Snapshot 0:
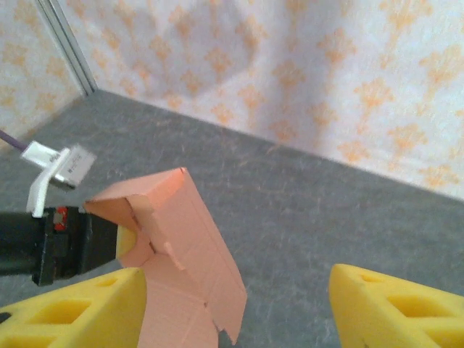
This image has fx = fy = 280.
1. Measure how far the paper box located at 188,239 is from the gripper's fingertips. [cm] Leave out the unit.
12.8
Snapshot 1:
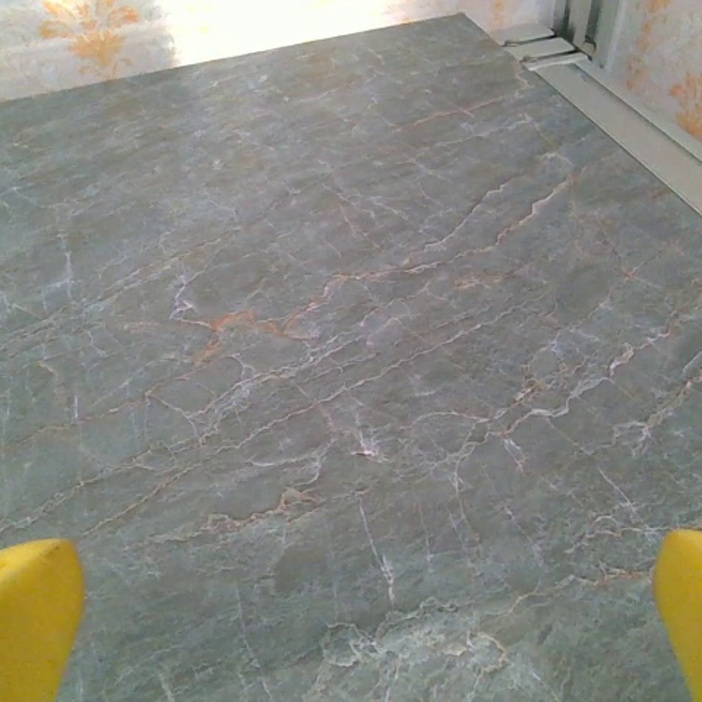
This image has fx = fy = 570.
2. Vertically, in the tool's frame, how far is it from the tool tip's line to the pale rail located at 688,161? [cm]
up by 2.9
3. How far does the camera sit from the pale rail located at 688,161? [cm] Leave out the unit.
30.0
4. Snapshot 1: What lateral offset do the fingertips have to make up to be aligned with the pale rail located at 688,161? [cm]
right by 17.1
